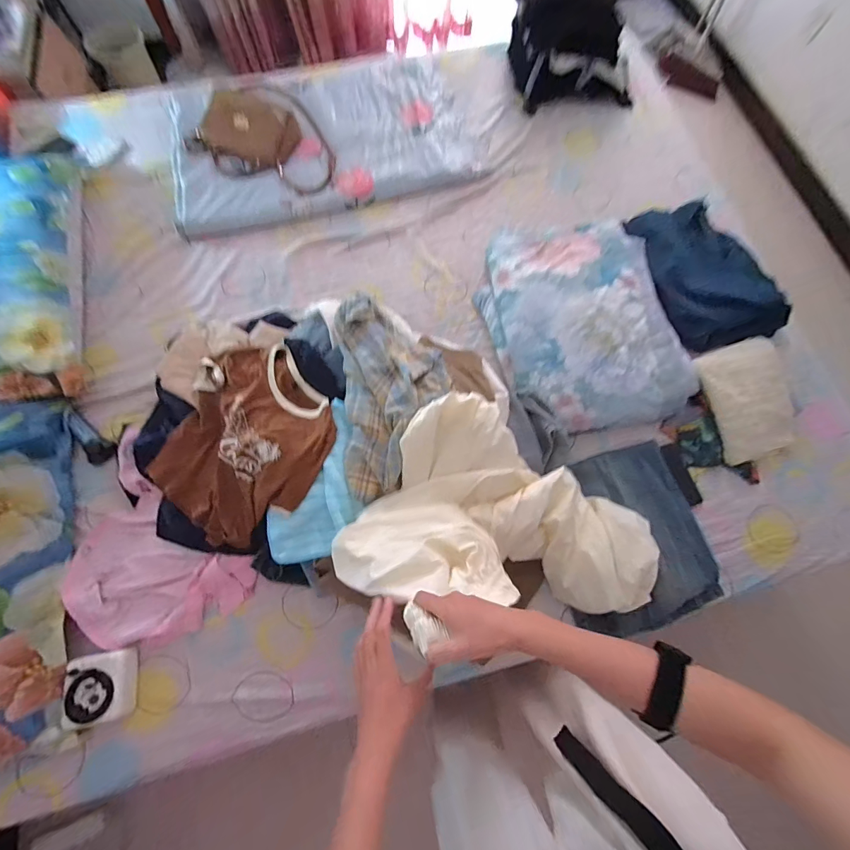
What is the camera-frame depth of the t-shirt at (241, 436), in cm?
84.3
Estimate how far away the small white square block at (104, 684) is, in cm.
76.7
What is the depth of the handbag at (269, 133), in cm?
115.0
